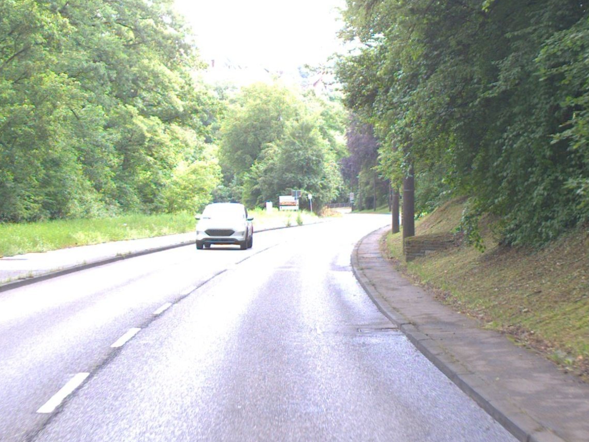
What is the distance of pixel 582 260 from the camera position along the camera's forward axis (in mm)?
25831

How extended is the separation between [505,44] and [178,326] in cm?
913

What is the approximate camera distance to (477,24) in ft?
105

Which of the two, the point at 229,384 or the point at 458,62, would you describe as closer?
the point at 229,384

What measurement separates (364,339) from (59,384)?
6340mm

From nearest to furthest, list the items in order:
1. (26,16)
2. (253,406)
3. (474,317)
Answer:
1. (253,406)
2. (474,317)
3. (26,16)

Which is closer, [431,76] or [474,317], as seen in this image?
[474,317]

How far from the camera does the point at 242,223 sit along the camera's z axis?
64.3 m

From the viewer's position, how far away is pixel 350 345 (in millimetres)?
19658

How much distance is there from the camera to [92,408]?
1352 centimetres

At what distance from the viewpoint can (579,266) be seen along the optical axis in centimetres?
2520

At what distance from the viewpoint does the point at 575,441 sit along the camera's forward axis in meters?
11.0

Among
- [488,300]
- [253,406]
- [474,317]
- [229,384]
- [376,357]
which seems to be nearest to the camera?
[253,406]

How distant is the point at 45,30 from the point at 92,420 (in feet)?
204

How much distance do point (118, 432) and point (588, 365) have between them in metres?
5.35

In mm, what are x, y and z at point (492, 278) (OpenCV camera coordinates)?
(3317, 956, 29807)

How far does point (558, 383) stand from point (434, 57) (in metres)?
17.2

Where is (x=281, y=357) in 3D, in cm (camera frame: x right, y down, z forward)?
(-13, 139, 1812)

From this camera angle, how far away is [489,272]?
31358mm

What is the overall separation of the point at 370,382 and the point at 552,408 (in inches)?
121

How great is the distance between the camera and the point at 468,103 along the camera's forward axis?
3022 centimetres

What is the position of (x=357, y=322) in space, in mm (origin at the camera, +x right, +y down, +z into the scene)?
(852, 1362, 23994)

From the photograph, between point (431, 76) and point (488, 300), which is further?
point (431, 76)
